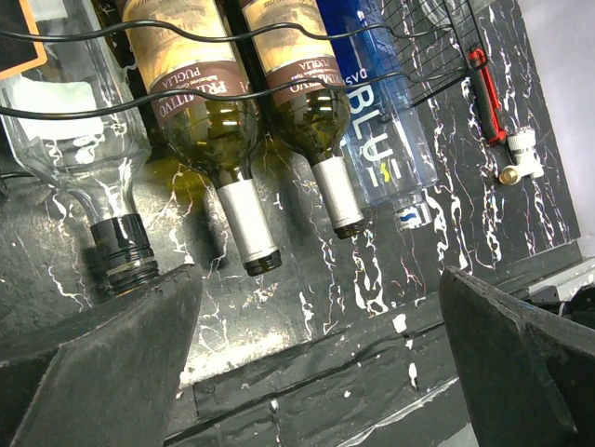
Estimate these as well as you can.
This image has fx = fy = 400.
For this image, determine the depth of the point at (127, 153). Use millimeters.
~259 mm
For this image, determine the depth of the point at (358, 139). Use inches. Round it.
~15 in
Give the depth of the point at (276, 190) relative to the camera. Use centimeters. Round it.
~38 cm
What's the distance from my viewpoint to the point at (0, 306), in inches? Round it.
~10 in
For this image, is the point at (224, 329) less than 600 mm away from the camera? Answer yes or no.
yes
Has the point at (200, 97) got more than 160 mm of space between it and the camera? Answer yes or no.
yes
